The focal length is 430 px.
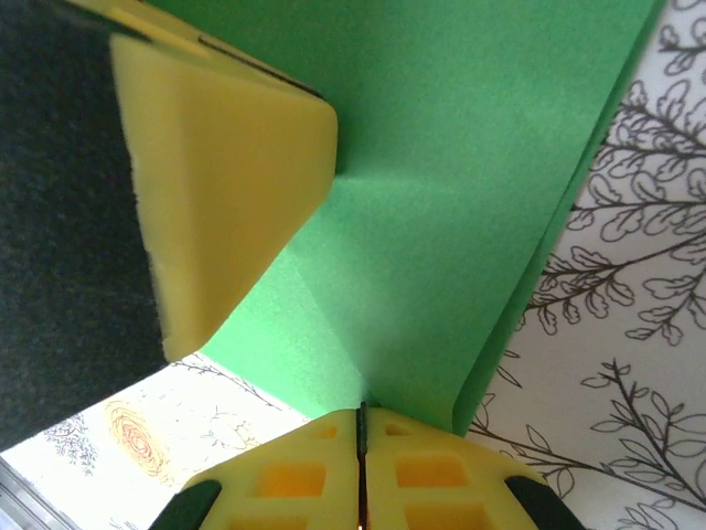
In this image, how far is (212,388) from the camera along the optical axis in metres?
0.119

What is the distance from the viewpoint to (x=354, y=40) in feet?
0.215

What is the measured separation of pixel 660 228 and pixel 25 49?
0.227 feet

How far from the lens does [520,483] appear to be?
61 millimetres

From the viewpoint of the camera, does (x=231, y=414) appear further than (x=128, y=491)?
No

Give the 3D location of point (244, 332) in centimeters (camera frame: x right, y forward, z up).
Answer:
(-2.7, 10.2, -1.6)

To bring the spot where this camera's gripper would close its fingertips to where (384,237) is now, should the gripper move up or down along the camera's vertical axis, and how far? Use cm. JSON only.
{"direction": "up", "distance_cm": 4.0}

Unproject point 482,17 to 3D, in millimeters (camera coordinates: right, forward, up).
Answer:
(17, 56, 32)

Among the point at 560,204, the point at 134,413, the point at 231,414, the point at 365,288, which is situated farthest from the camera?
the point at 134,413

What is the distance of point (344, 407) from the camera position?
0.095 metres

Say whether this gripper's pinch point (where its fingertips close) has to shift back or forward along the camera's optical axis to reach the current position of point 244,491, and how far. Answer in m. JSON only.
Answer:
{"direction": "back", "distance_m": 0.033}

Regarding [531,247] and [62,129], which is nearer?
[62,129]

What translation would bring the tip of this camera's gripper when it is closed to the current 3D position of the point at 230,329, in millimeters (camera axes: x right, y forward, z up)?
(-32, 11, 20)

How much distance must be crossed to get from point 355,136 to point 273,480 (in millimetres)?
57

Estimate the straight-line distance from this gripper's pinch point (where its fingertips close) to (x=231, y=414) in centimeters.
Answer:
4.5

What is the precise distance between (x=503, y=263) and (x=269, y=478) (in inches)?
1.96

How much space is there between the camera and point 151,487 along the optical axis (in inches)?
6.47

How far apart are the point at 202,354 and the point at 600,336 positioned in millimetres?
95

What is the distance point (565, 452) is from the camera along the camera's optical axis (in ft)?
0.244

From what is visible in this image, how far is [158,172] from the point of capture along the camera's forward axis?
0.128ft

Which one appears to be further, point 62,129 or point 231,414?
point 231,414

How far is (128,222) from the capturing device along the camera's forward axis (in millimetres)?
40

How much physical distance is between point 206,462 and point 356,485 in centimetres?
9.5

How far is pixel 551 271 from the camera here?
0.212 feet

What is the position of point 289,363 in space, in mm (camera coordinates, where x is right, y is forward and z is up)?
(-15, 98, -23)

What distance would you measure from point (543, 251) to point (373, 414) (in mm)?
45

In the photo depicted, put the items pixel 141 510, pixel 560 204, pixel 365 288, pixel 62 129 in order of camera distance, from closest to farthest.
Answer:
pixel 62 129, pixel 560 204, pixel 365 288, pixel 141 510
